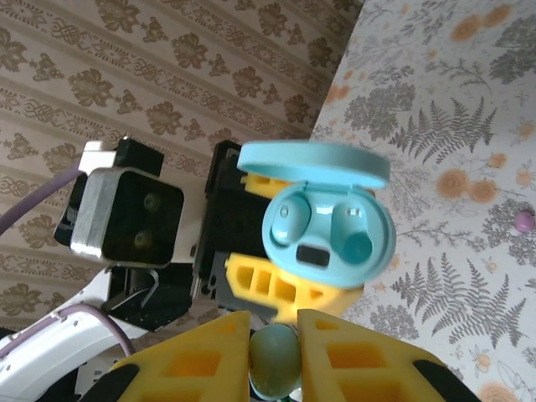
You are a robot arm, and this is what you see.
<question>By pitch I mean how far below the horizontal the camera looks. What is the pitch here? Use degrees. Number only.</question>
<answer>30</answer>
